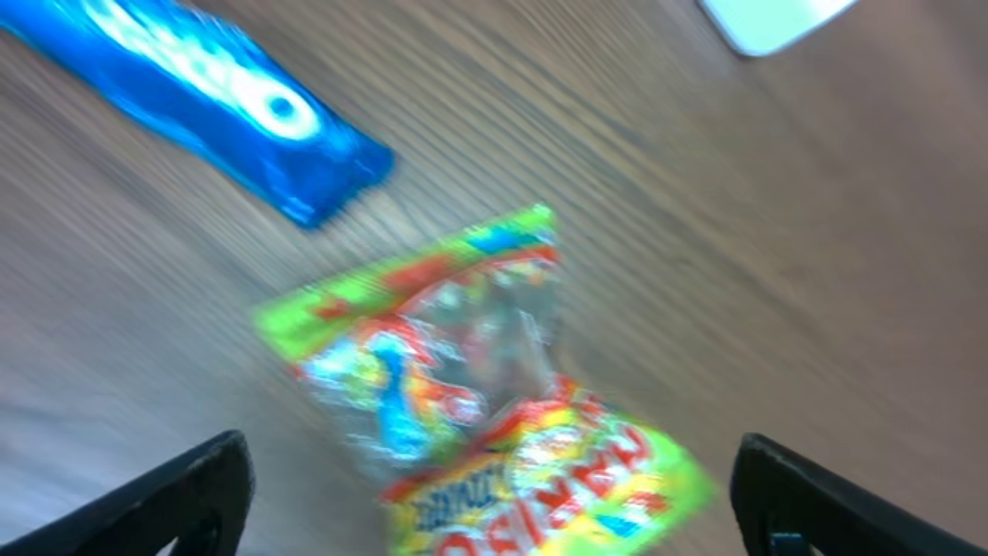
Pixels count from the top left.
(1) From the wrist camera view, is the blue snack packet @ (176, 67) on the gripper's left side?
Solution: yes
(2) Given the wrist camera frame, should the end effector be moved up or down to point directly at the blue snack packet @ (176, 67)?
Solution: up
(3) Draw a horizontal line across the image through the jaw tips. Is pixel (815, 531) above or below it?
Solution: below
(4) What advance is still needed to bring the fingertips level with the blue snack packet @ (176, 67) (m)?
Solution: 0.132
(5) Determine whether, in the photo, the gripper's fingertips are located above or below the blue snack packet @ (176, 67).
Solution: below
